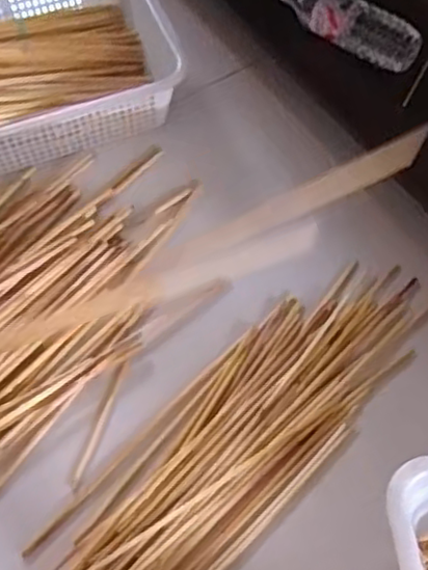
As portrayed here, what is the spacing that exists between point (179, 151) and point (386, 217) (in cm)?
32.6

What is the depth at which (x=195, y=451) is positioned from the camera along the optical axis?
32.26 inches

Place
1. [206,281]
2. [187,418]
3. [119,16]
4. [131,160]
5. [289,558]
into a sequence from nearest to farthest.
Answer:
[289,558], [187,418], [206,281], [131,160], [119,16]

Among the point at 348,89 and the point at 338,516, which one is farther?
the point at 348,89

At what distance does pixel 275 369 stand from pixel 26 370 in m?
0.304

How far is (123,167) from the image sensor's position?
3.475ft

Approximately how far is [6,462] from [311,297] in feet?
1.378

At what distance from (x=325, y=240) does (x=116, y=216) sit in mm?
287

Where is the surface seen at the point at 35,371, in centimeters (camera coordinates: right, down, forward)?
(-21.6, 10.4, 88.0)

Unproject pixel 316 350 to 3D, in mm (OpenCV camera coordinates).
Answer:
(129, 82, 887)

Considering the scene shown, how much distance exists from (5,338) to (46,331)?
0.049m

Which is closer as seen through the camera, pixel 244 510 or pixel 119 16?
pixel 244 510

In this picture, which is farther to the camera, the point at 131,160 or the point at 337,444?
the point at 131,160

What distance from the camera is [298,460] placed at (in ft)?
2.696

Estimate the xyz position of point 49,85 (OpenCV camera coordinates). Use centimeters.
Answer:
(-23.7, -28.9, 103.0)

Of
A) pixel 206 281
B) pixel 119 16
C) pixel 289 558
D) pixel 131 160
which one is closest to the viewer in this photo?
pixel 289 558

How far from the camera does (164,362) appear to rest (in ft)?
2.943

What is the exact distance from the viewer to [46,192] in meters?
1.020

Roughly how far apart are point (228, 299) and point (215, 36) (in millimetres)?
498

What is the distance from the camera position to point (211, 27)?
3.877 ft

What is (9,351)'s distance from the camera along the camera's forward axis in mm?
888

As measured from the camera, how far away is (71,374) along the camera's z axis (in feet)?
2.886

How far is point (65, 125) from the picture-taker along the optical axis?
99.3cm
